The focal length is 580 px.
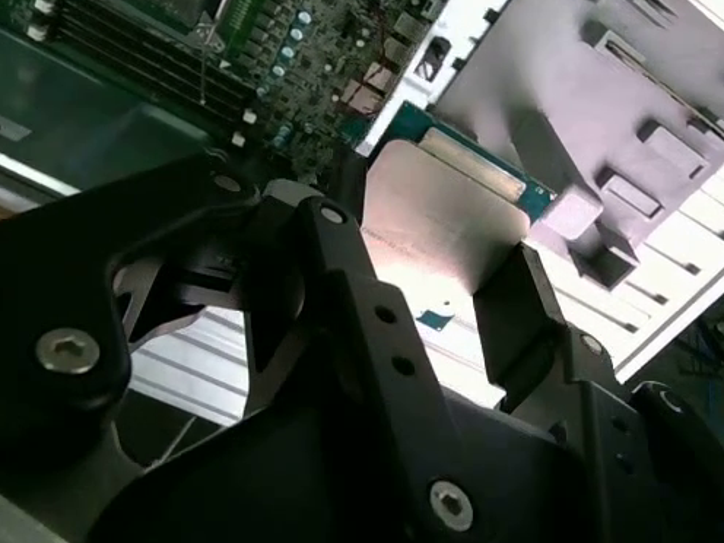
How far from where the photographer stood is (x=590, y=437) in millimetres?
85

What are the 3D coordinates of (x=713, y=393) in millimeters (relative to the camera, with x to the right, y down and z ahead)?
(1028, 358, 1644)

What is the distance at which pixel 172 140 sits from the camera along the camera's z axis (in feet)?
1.369

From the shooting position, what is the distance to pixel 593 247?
49.1 centimetres

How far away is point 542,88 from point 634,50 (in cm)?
6.6

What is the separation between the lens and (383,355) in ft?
0.254

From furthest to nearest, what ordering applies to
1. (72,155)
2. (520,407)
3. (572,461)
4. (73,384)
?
(72,155) > (520,407) > (572,461) > (73,384)

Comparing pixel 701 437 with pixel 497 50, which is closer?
pixel 701 437

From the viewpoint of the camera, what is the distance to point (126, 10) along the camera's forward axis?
39.4cm

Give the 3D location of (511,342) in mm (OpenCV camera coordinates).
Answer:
(34, 16, 132)

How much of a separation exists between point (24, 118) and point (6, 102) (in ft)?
0.055

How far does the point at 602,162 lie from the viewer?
447 mm

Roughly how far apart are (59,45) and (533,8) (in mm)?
332

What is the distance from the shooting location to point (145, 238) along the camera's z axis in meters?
0.085

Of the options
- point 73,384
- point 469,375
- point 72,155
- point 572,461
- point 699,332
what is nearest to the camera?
point 73,384

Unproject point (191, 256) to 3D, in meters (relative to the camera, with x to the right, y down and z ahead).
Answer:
(-0.029, -0.003, 0.102)

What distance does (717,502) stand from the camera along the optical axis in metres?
0.089

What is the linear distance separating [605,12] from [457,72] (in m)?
0.108

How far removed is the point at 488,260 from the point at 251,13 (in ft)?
1.038

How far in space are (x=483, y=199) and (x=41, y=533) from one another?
4.34 inches

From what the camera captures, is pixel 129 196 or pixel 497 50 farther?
pixel 497 50

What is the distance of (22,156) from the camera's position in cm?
31.7
